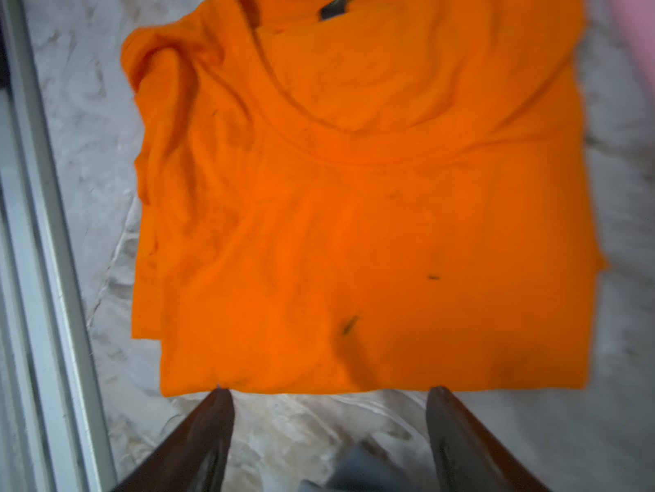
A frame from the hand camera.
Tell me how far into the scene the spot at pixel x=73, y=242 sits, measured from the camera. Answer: about 215 millimetres
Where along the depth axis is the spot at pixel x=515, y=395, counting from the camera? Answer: about 145 millimetres
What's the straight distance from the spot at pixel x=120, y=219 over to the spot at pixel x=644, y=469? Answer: about 337 millimetres
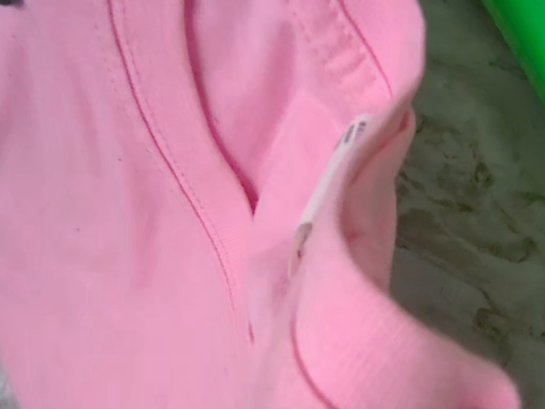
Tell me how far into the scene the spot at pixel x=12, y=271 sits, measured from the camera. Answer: about 271 millimetres
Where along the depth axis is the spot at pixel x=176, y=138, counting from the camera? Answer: about 179 millimetres
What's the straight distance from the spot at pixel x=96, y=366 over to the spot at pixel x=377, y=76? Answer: about 176 millimetres
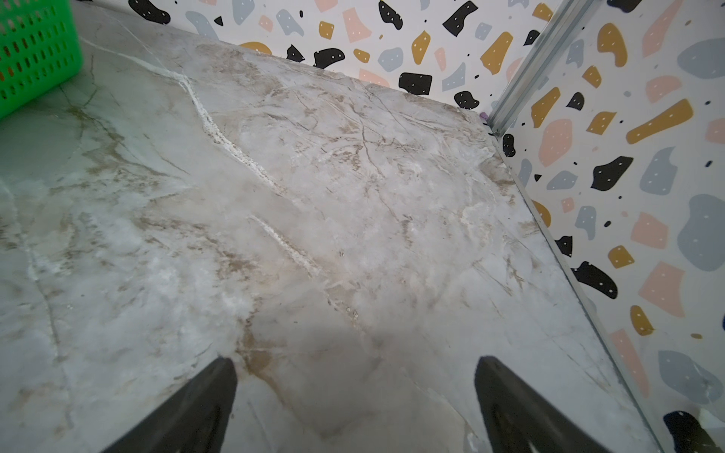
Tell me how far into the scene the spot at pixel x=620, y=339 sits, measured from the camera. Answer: about 270 millimetres
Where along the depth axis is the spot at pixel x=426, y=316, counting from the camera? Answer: about 188 millimetres
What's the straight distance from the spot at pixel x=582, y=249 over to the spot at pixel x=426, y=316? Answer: about 267 millimetres
